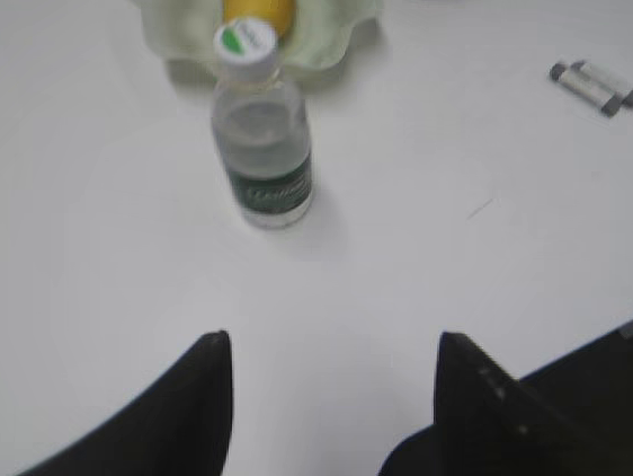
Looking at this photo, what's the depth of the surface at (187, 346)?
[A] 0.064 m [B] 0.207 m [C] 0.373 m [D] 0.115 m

C

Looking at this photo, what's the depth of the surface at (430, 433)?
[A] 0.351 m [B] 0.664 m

A

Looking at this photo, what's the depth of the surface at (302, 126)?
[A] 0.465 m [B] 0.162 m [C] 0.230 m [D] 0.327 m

D

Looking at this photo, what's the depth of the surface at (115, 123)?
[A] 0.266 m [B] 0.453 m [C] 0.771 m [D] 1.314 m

B

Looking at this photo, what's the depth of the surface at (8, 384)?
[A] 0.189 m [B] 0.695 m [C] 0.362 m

C

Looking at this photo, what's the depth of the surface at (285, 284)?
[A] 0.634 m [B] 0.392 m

B

